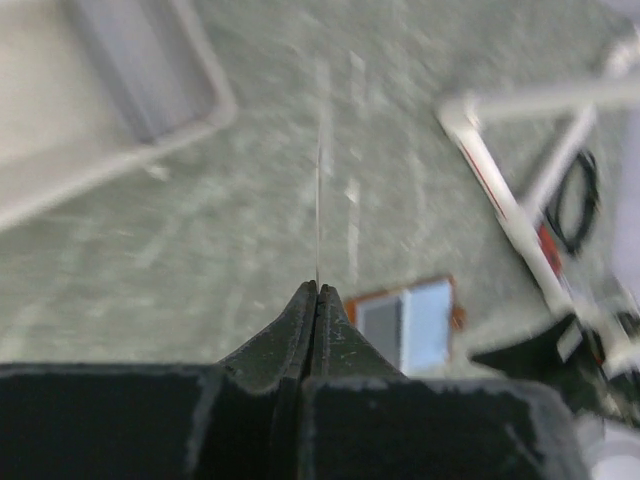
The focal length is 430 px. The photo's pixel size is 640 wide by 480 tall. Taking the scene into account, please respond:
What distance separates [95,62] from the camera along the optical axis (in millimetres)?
279

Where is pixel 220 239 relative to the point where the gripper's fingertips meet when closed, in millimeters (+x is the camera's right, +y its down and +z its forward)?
(-79, -19, 196)

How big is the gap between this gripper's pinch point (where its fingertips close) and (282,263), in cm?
23.3

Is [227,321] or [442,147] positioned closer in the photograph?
[227,321]

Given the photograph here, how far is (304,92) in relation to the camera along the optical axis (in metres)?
0.370

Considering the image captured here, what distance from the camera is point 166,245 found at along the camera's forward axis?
32.3cm

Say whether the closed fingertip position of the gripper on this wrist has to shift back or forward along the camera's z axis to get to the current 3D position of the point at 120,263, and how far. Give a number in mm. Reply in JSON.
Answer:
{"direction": "forward", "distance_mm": 158}

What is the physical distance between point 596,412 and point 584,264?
0.388m

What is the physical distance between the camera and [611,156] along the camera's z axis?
2.372ft

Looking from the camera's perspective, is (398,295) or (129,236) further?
(398,295)

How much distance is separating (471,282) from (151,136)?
0.408 meters

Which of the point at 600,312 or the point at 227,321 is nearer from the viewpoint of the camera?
the point at 227,321

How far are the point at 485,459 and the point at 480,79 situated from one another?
0.538 metres

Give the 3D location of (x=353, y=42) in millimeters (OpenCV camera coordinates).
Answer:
(31, -179, 390)

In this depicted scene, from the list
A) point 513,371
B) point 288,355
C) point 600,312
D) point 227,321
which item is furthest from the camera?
point 513,371

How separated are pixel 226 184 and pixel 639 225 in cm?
78.9

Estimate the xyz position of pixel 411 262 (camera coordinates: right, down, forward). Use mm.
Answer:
(101, 25, 471)

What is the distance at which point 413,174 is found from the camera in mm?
455

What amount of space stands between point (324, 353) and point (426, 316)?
41.6cm

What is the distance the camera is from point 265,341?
94 millimetres

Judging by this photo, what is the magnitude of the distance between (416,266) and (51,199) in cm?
34.5

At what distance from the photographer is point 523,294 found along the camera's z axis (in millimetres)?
611

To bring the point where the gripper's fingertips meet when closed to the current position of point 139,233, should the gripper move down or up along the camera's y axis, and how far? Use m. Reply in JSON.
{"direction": "up", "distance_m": 0.023}

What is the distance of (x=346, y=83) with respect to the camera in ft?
1.289

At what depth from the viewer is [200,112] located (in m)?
0.324

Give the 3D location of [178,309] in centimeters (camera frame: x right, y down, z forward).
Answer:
(-10.8, 5.3, 33.5)

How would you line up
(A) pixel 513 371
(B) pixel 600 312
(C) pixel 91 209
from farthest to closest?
(A) pixel 513 371, (B) pixel 600 312, (C) pixel 91 209
